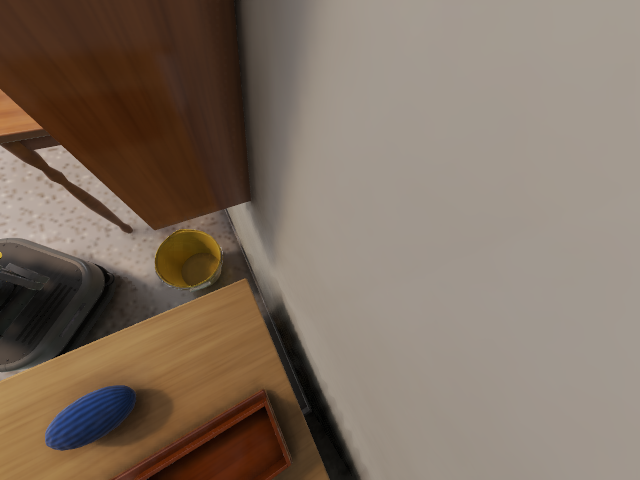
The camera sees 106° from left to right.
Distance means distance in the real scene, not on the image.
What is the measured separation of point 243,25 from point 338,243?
7.27 inches

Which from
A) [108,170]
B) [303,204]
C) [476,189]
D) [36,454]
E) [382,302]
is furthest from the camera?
[36,454]

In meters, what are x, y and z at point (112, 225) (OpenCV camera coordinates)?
(-1.150, -0.080, 1.340)

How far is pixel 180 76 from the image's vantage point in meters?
0.212

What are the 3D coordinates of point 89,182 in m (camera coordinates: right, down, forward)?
(-1.325, -0.331, 1.391)

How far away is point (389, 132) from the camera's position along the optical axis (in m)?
0.095

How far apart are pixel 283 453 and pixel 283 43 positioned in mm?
577

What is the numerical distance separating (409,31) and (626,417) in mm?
119

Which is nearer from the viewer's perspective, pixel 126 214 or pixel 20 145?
pixel 20 145

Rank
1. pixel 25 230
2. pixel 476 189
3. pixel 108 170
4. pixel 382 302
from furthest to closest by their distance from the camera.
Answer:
pixel 25 230 → pixel 108 170 → pixel 382 302 → pixel 476 189

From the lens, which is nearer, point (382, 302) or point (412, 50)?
point (412, 50)

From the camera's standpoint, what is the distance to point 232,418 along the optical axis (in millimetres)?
451

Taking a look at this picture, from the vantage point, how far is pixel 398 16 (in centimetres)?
7.5

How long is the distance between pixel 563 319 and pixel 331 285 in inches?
6.78

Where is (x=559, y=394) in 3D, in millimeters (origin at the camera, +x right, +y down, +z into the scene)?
(72, 47, 73)

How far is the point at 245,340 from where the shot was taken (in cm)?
52.6

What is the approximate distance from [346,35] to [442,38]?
0.153 ft

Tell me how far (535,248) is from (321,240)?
0.502 ft

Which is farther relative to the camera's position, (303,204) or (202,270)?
(202,270)

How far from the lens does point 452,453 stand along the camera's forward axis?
5.56 inches

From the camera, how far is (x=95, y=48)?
171mm

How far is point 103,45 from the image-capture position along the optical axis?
17.2 cm

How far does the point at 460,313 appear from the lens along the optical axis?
0.096 metres
